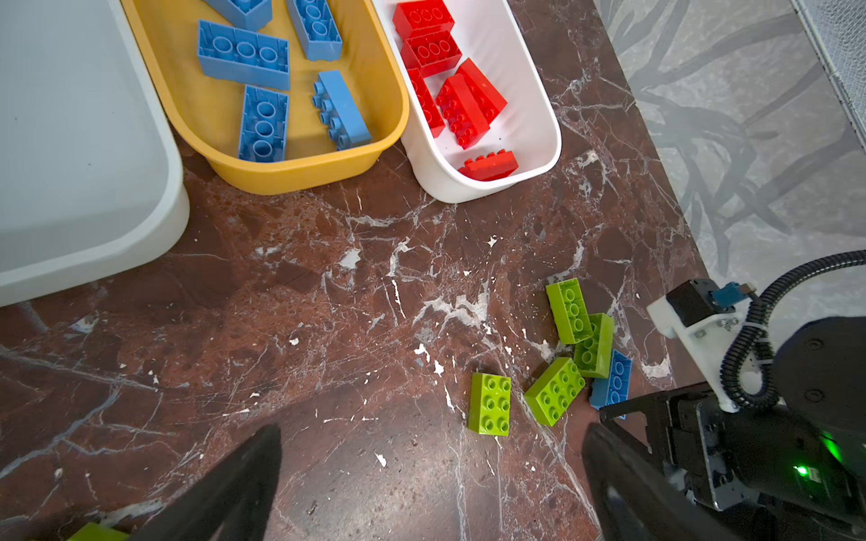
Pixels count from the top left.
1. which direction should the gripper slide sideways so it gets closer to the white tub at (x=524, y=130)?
right
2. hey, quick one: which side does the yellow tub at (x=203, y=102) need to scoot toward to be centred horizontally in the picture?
right
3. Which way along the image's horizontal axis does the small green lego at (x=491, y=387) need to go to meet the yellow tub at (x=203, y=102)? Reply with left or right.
left
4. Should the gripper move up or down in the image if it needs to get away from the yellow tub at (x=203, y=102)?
down
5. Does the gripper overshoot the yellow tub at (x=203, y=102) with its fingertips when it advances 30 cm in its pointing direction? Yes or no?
yes
